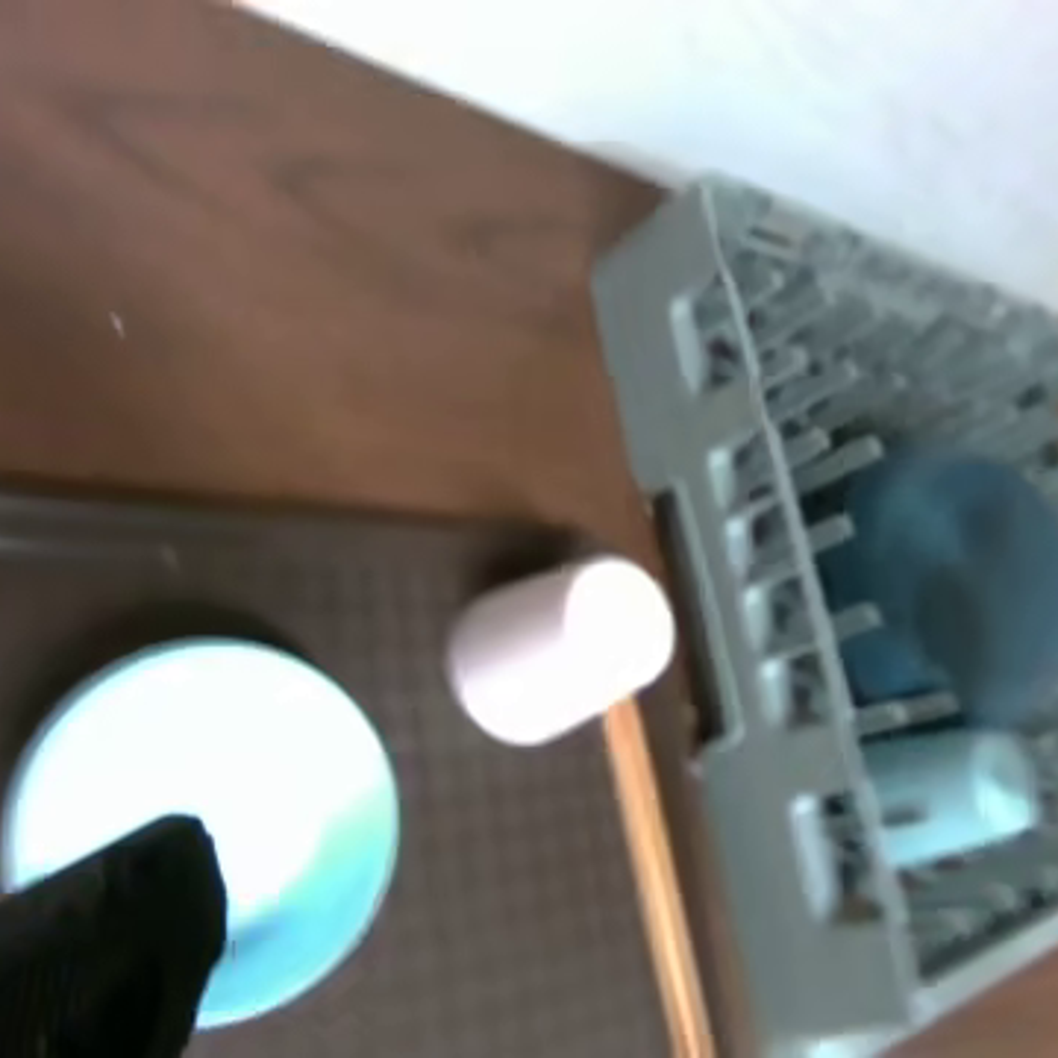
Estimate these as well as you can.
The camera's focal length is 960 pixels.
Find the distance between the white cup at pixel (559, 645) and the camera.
about 39.7 cm
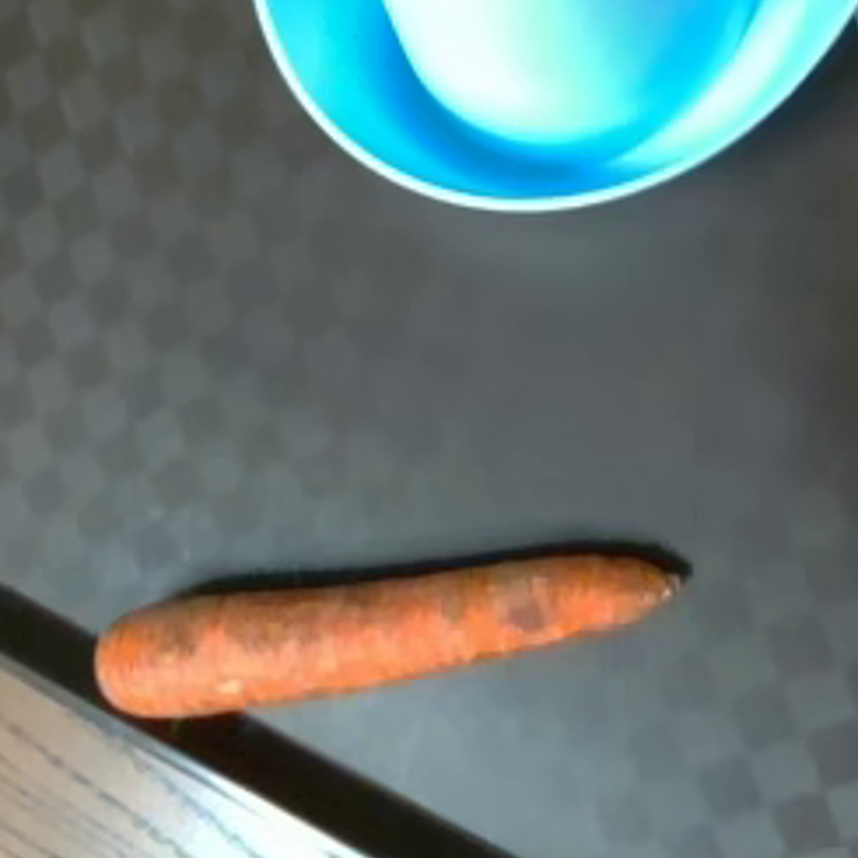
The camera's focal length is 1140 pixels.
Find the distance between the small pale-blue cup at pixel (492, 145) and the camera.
about 23.6 cm
